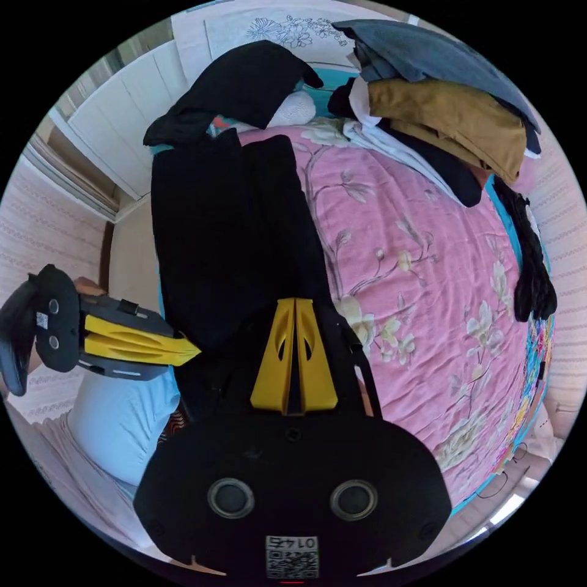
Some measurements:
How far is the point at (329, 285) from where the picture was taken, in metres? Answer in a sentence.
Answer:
In this image, the depth of the point at (329, 285) is roughly 0.200 metres.
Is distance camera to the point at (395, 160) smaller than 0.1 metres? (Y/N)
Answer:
N
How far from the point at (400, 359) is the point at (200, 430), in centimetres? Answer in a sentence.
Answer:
The actual distance between the point at (200, 430) and the point at (400, 359) is close to 23.3 centimetres.
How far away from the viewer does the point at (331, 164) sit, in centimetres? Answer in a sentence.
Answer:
The depth of the point at (331, 164) is 22.1 centimetres.
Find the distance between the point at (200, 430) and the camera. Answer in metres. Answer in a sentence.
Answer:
From the lens, the point at (200, 430) is about 0.042 metres away.
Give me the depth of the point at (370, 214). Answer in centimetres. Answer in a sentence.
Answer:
The point at (370, 214) appears at a camera distance of 21.2 centimetres.
